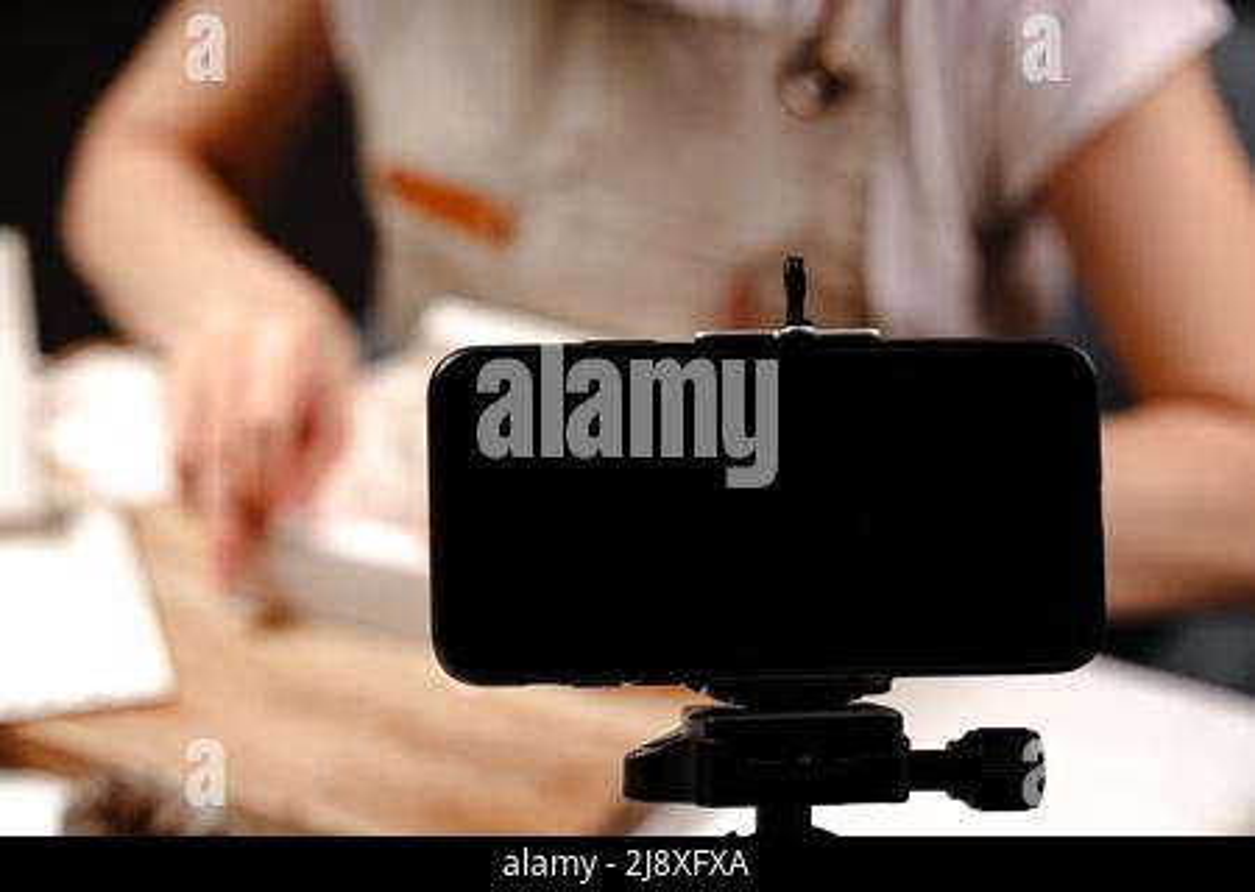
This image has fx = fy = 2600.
Question: Is the tripod screw more distant from the camera than 390 mm?
Answer: yes

Question: Find the depth of the smartphone. Use millimetres.
Answer: 566 mm

Question: How much distance lies between the smartphone at pixel (762, 508) and the tripod screw at pixel (997, 770), point to point in millimetres?
Answer: 83 mm

Question: how far apart the point at (863, 491) and the point at (893, 628)
Use millimetres.
Answer: 30 mm

Question: What's the depth of the point at (863, 491) in this frame in millimetres?
Answer: 566 mm

